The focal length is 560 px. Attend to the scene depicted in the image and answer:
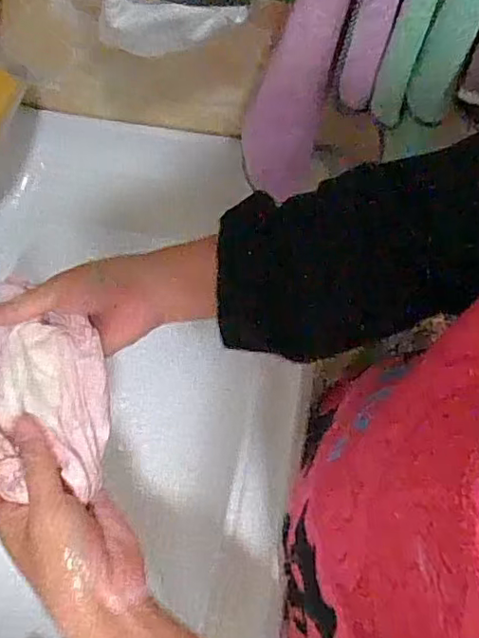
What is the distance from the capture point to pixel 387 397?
0.327 metres

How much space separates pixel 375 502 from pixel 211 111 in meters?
0.461

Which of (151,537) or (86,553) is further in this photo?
(151,537)

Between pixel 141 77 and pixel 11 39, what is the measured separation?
0.148 meters

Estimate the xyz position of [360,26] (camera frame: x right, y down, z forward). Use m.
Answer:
(0.093, -0.225, 0.417)

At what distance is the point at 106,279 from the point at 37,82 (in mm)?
355

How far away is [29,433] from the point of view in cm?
35.7

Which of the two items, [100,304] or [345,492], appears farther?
[100,304]

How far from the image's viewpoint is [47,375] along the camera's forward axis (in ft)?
1.271

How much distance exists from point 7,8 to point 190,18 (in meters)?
0.262

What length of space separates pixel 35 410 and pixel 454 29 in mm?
406

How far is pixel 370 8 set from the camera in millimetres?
403

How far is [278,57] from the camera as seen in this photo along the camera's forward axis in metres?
0.433

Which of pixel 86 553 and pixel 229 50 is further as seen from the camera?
pixel 229 50

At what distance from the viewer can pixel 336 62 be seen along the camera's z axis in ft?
1.456

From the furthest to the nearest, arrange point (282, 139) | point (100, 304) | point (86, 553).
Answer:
point (282, 139), point (100, 304), point (86, 553)

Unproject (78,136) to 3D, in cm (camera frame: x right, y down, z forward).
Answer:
(-20.3, -23.0, 66.3)

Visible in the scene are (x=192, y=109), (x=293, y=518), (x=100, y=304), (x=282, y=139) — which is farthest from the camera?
(x=192, y=109)

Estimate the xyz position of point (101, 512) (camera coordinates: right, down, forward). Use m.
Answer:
(-0.090, 0.123, 0.371)

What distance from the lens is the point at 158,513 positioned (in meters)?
0.652

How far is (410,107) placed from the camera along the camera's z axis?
1.558 ft

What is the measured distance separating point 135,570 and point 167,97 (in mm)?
479

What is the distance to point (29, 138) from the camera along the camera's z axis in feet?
2.154
